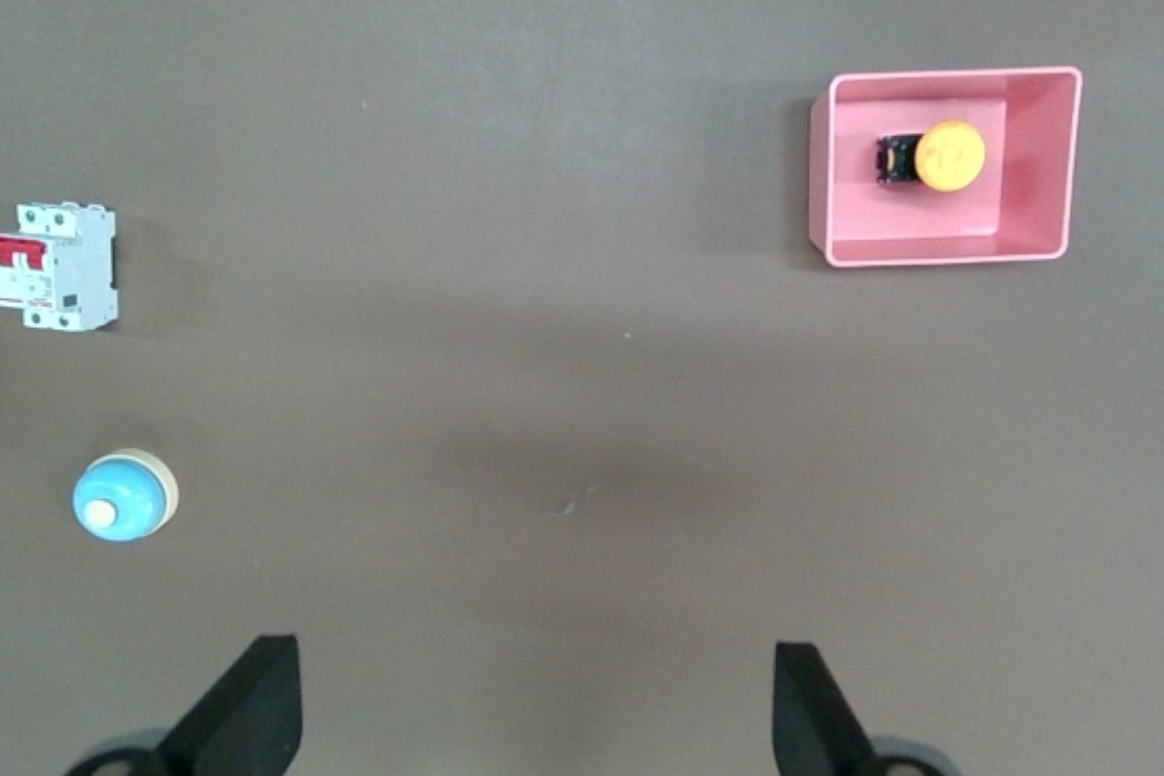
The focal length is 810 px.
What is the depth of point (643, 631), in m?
0.610
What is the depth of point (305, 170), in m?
0.533
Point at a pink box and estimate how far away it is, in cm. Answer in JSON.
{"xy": [1012, 217], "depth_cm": 52.4}
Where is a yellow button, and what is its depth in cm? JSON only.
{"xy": [952, 151], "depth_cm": 45.0}
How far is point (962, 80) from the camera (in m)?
0.471
